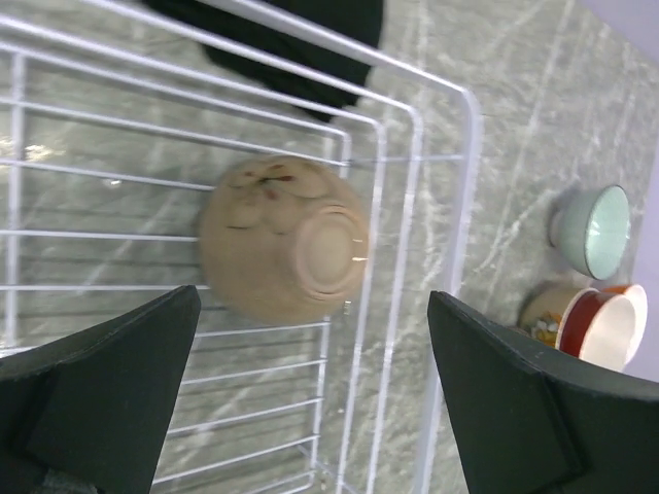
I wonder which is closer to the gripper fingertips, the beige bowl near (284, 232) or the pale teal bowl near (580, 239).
beige bowl
